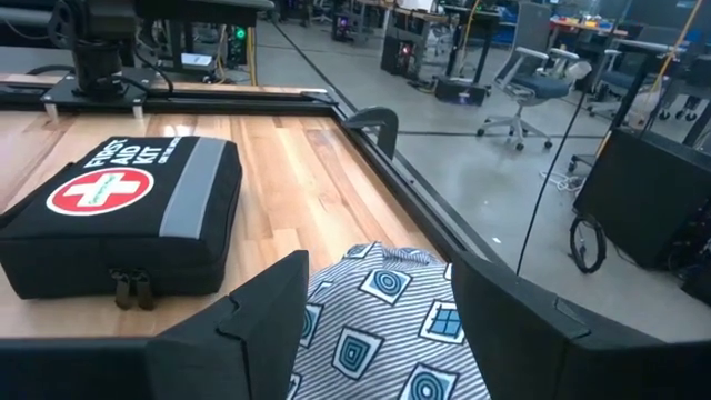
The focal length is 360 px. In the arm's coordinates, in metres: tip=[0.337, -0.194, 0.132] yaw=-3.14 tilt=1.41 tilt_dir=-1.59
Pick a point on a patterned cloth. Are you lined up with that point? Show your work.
Patterned cloth: pixel (383, 349)
Going straight down, the gripper lands at: (367, 334)
Offset right in the image ≈ 0.006 m
Offset up in the image ≈ -0.004 m
Image right, in the arm's axes = (cos(yaw), sin(yaw)) = (cos(-3.14), sin(-3.14)) = (-1.000, -0.002)
Image up, in the arm's axes = (-sin(yaw), cos(yaw)) = (0.002, -1.000)
Move = offset right × image right + offset up × image up = 0.006 × (-1.000, -0.002) + (-0.004) × (0.002, -1.000) = (-0.006, 0.004) m
Goal = tip + move = (0.337, -0.194) + (-0.006, 0.004) = (0.331, -0.190) m
Distance to move = √((-0.006)² + 0.004²) = 0.007 m
Lined up (within 0.02 m)? 0.007 < 0.02, so yes
